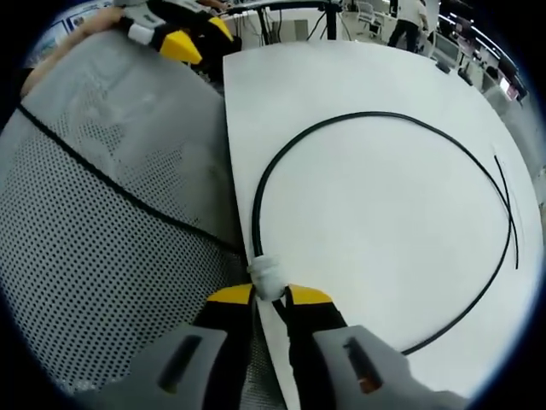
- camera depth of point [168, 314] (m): 0.096
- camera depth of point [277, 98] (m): 0.223
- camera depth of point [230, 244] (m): 0.169
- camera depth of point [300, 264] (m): 0.142
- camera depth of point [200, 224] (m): 0.153
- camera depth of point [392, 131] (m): 0.181
